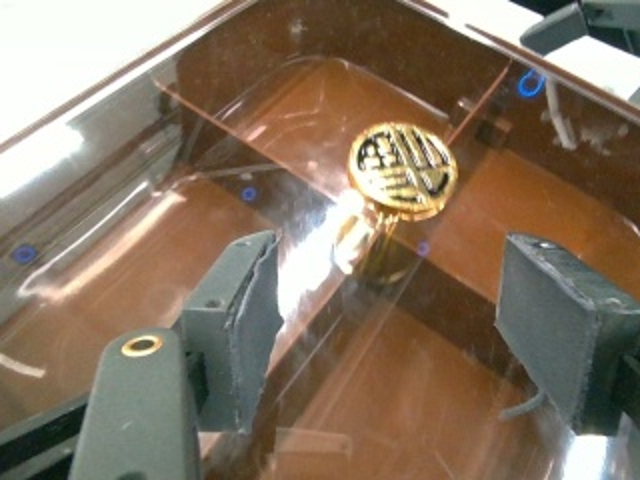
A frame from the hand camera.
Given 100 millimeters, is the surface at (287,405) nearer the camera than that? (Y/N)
N
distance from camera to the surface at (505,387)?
It's roughly 185 millimeters from the lens.
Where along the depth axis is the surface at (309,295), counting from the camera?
It's roughly 200 millimeters from the lens.
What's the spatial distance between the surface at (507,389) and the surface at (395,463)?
About 59 millimeters.
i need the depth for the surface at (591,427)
I'd say 70 millimeters.
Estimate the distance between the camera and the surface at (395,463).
Its depth is about 170 millimeters.
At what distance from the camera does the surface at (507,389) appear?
184 millimeters from the camera.
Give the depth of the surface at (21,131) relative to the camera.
Maybe 174 millimeters.
